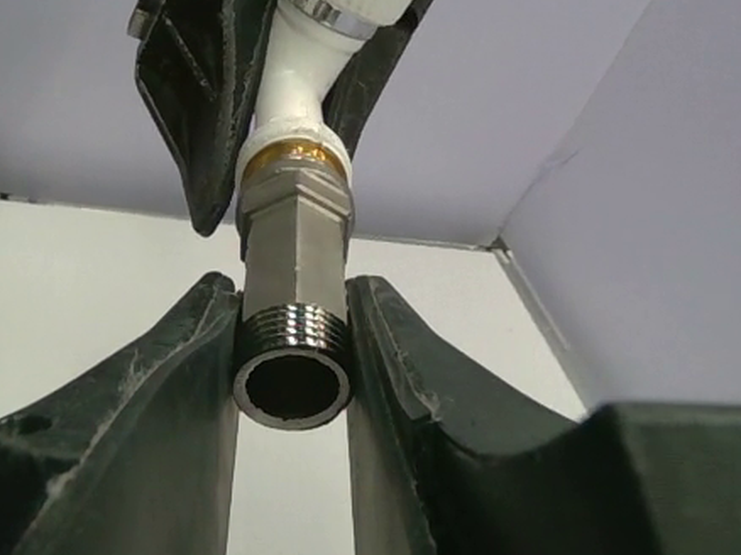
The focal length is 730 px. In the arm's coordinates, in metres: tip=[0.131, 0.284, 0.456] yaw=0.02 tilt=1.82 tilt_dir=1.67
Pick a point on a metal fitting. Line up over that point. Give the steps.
Metal fitting: at (293, 205)
Spot straight below the gripper: (293, 287)
Error right in the image ≈ -0.004 m
Error up in the image ≈ 0.010 m
Image right, in the arm's axes = (cos(yaw), sin(yaw)) = (cos(0.02), sin(0.02)) = (1.000, 0.020)
Image up, in the arm's axes = (-sin(yaw), cos(yaw)) = (-0.020, 1.000)
Move = error right × image right + error up × image up = -0.004 × (1.000, 0.020) + 0.010 × (-0.020, 1.000) = (-0.004, 0.010) m
Goal = tip + move = (0.131, 0.284) + (-0.004, 0.010) = (0.127, 0.294) m
Distance to move = √((-0.004)² + 0.010²) = 0.011 m
Lined up to begin with (within 0.02 m)? 0.011 < 0.02, so yes
